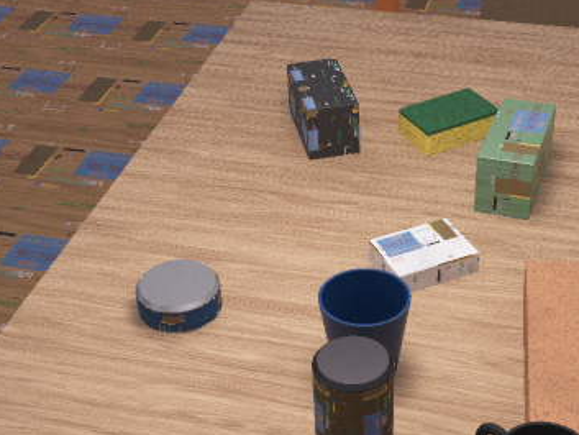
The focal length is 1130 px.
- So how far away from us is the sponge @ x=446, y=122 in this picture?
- around 1.37 meters
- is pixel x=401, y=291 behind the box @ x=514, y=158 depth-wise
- no
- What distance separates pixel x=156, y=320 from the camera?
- around 1.12 meters
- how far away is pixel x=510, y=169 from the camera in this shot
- around 1.23 meters
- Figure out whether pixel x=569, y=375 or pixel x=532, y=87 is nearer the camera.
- pixel x=569, y=375
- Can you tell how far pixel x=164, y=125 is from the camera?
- around 1.47 meters
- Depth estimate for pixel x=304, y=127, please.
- around 1.38 meters
